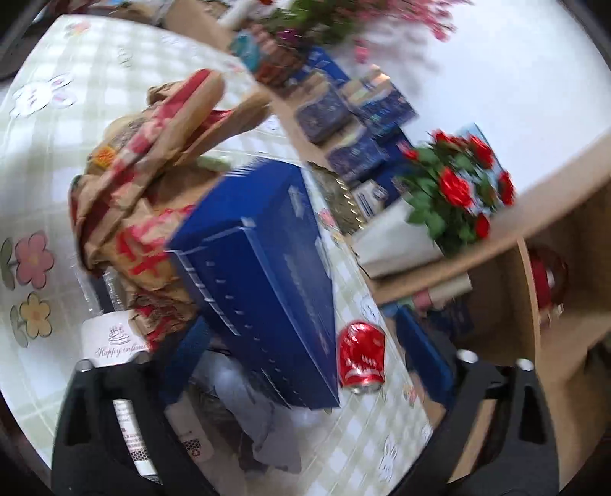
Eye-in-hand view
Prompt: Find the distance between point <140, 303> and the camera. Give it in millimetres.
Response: approx. 108 millimetres

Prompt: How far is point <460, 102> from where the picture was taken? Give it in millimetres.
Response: approx. 585 millimetres

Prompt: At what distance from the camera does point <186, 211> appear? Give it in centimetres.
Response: approx. 9.3 centimetres

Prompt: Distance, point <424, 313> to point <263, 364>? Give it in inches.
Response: approx. 27.6 inches

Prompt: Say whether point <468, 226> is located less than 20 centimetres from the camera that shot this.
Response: nope

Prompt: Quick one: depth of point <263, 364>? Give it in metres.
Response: approx. 0.096 metres

